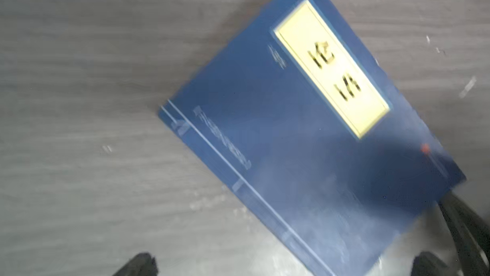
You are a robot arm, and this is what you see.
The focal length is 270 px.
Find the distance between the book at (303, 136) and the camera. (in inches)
7.2
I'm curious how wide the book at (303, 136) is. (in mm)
180
